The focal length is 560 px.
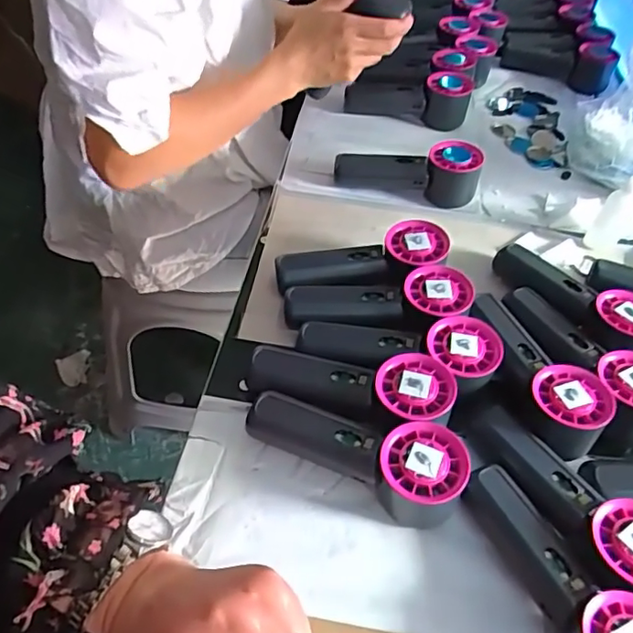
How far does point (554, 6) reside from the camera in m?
0.923

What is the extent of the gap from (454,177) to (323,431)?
34.1cm

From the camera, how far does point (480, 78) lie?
0.823m

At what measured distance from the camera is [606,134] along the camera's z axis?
0.591m

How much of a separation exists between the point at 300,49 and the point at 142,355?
3.037 ft

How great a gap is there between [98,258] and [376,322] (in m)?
0.540

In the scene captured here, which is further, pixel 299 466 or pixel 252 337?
pixel 252 337

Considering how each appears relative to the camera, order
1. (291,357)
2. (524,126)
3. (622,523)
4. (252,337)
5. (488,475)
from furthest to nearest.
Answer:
1. (524,126)
2. (252,337)
3. (291,357)
4. (488,475)
5. (622,523)

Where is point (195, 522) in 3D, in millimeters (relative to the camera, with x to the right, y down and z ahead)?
(-82, 140, 382)

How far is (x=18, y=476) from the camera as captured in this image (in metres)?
0.306

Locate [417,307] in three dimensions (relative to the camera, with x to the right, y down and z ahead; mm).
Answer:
(83, -7, 465)

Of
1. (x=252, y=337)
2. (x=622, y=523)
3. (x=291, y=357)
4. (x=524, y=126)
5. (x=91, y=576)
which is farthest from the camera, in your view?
(x=524, y=126)

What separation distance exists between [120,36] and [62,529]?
41.5cm

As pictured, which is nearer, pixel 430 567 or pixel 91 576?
pixel 91 576

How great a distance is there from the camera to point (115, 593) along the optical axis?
29.9 centimetres

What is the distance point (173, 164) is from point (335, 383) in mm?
337

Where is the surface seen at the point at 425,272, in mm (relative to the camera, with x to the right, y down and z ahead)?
(95, -38, 487)

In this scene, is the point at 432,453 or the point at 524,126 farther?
the point at 524,126

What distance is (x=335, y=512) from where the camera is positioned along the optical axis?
1.296 feet

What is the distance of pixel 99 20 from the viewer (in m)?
0.489

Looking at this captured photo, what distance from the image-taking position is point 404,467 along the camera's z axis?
0.366m

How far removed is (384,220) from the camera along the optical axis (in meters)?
0.599

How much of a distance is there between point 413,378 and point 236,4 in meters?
0.515
